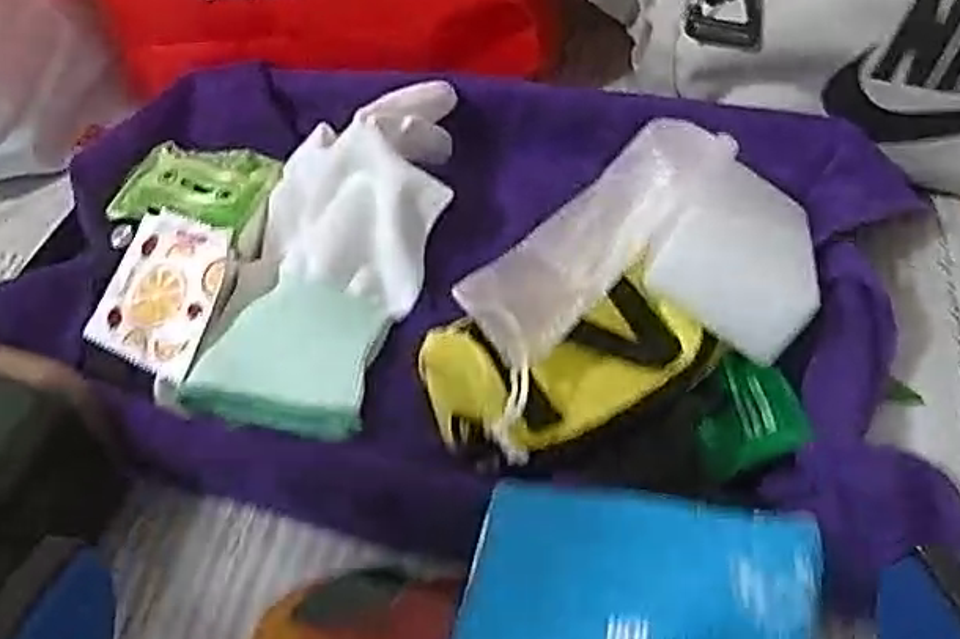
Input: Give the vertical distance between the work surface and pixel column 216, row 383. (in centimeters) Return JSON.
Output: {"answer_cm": 1.9}
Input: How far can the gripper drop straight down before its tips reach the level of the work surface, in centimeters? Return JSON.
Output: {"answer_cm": 15.6}
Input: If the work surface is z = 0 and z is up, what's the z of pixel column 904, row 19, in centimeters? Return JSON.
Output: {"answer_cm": 8.7}
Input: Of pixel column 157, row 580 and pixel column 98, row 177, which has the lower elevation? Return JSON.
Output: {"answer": "pixel column 157, row 580"}
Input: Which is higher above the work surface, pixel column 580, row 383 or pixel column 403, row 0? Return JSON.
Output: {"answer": "pixel column 403, row 0"}
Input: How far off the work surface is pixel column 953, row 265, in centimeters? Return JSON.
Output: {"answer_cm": 0.0}
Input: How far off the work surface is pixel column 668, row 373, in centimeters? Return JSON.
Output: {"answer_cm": 3.3}
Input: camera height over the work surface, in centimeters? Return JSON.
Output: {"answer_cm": 27.1}
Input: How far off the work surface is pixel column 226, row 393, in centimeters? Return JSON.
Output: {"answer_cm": 1.7}
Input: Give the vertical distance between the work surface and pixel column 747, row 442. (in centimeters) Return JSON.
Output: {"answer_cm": 2.1}
